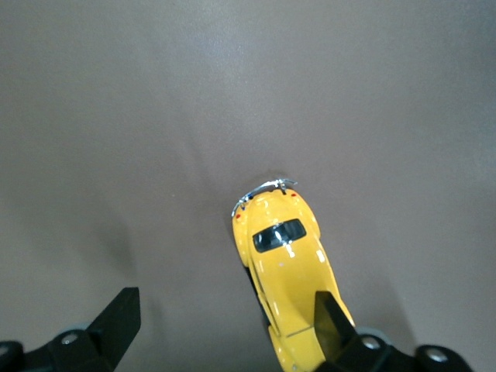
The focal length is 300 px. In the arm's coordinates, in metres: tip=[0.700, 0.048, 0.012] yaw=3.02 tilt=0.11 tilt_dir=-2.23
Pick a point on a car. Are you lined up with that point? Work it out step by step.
Car: at (276, 232)
Going straight down, the gripper lands at: (230, 285)
Offset right in the picture ≈ 0.025 m
Offset up in the picture ≈ 0.036 m
Picture right, in the arm's axes = (cos(yaw), sin(yaw)) = (cos(3.02), sin(3.02)) = (-0.993, 0.121)
Picture up, in the arm's axes = (-sin(yaw), cos(yaw)) = (-0.121, -0.993)
Move = offset right × picture right + offset up × picture up = 0.025 × (-0.993, 0.121) + 0.036 × (-0.121, -0.993) = (-0.029, -0.033) m
New position = tip + move = (0.700, 0.048) + (-0.029, -0.033) = (0.671, 0.015) m
Distance to move = √((-0.029)² + (-0.033)²) = 0.044 m
Lined up (within 0.02 m)? 0.044 ≥ 0.02, so no
